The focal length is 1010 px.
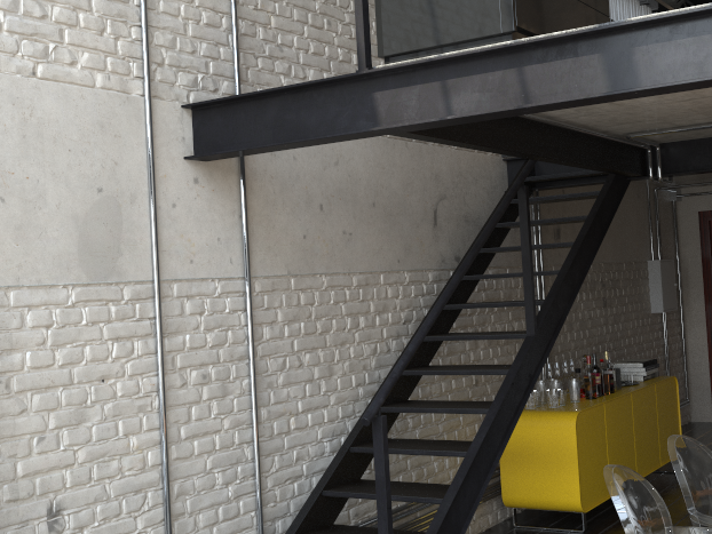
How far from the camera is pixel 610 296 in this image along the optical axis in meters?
8.83

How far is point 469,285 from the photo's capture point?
619 centimetres

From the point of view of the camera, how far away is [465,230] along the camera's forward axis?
6.64m

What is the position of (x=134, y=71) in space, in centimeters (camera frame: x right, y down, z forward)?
(-93, -83, 432)

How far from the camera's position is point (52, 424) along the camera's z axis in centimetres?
388

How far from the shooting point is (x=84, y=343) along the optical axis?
4.02 meters

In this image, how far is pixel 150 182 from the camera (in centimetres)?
433

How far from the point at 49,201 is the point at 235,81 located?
1.23 m

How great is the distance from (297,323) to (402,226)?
116cm

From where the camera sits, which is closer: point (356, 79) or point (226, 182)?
point (356, 79)

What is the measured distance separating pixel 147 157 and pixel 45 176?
0.53 m

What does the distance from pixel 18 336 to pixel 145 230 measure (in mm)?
754

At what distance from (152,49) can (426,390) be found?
2.74 metres

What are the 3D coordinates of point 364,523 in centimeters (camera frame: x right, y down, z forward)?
(5, 137, 547)

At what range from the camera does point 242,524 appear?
4711 mm

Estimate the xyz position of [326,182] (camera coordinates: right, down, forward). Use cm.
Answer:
(-15, -45, 540)

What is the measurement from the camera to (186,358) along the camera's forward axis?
4470mm

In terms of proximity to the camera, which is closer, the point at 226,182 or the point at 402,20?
the point at 402,20

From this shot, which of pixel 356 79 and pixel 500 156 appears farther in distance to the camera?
pixel 500 156

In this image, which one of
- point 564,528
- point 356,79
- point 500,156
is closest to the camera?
point 356,79

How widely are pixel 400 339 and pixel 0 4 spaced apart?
299cm

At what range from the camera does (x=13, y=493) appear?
12.2 ft

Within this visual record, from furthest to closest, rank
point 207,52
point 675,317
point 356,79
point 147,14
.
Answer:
point 675,317
point 207,52
point 147,14
point 356,79
